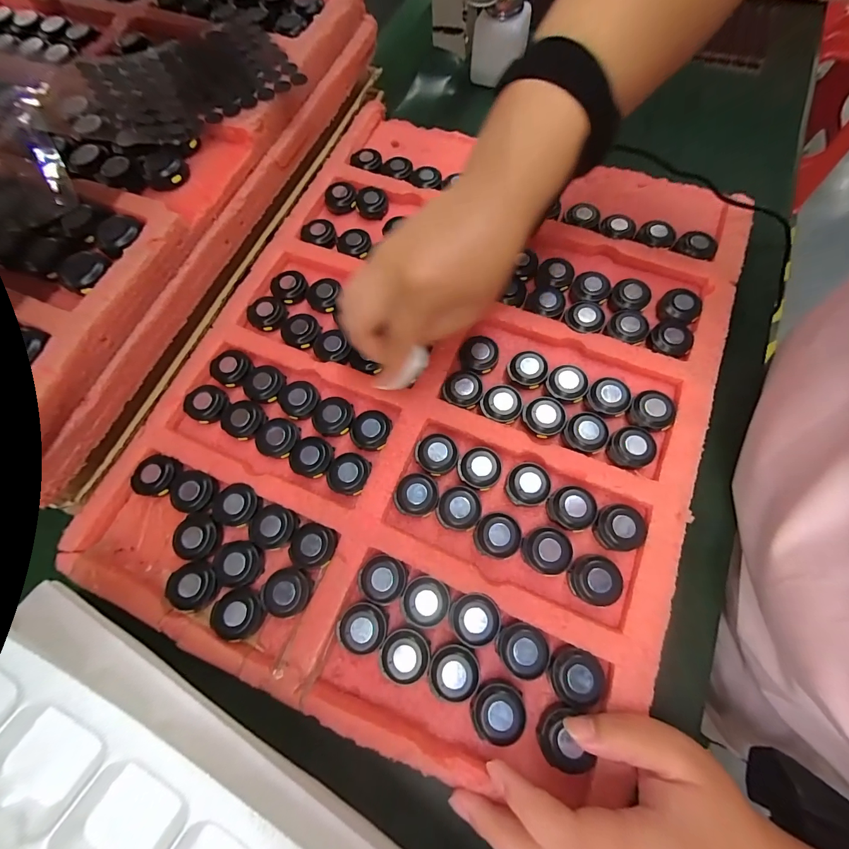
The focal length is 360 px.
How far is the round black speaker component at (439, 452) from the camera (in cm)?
26.2
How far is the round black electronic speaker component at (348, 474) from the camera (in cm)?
26.3
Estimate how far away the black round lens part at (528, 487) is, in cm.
25.3
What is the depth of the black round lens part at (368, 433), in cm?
27.1
